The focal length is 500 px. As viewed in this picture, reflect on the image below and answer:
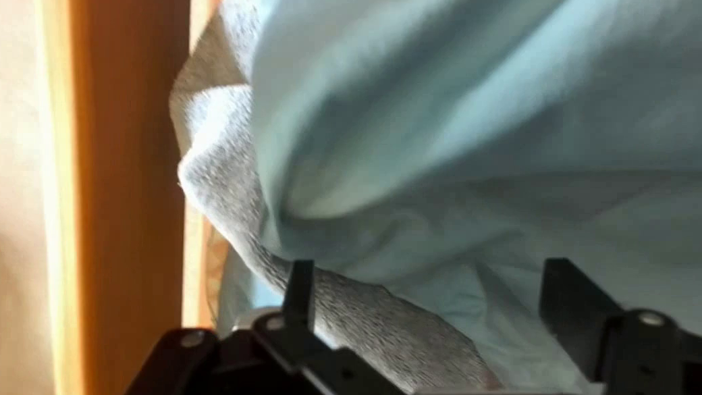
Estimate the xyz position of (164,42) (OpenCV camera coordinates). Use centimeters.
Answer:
(-13.8, -11.4, 36.7)

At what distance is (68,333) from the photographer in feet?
1.069

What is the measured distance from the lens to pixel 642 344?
0.106 m

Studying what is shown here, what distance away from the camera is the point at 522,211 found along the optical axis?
28.9 centimetres

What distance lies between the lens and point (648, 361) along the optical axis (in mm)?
96

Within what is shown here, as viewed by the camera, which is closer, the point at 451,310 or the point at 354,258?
the point at 354,258

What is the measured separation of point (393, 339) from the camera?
0.942 feet

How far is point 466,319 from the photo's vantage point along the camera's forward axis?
1.056 ft

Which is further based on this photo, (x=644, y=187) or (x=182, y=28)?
(x=182, y=28)

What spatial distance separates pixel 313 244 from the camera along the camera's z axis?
0.852 ft

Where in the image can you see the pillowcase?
(511, 107)

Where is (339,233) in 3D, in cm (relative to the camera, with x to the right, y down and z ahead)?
(-0.6, 1.9, 26.4)

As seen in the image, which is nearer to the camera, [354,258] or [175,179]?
[354,258]

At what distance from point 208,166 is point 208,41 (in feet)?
0.330

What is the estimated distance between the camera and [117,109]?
327mm

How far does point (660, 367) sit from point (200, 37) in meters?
0.318

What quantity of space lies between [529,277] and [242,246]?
7.48 inches

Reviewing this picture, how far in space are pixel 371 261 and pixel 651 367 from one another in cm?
19.0
